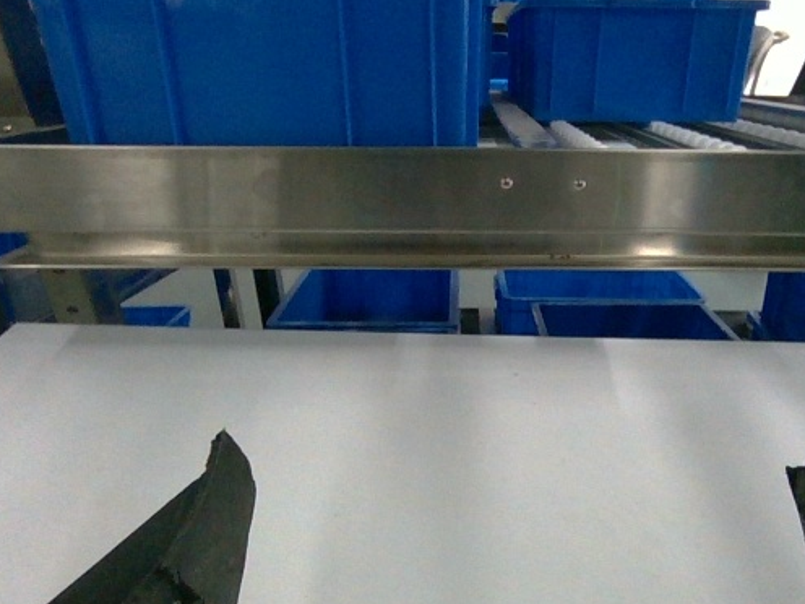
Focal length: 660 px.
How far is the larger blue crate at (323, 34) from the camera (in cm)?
49.8
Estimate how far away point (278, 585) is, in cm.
38.2
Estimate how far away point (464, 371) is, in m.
0.572
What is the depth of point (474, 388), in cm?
54.9
